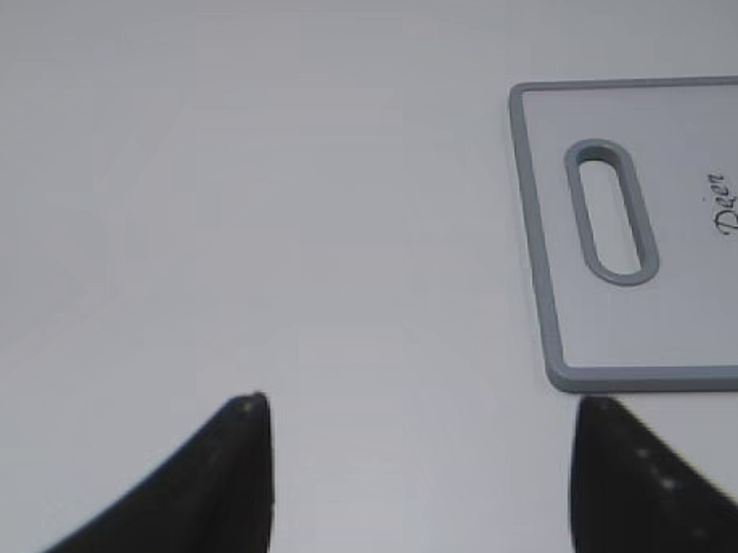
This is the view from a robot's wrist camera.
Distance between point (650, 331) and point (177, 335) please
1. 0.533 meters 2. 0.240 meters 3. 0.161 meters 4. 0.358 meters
2
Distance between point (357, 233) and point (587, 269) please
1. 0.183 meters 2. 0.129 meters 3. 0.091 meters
2
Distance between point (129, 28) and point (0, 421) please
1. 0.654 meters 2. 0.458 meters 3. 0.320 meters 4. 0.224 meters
3
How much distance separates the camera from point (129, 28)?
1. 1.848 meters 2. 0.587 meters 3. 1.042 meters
2
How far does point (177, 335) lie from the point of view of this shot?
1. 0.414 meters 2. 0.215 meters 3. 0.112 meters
1
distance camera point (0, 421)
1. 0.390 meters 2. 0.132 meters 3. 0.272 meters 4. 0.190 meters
1
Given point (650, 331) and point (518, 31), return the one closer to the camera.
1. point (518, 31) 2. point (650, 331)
2
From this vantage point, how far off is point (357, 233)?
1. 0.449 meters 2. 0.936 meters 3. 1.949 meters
1
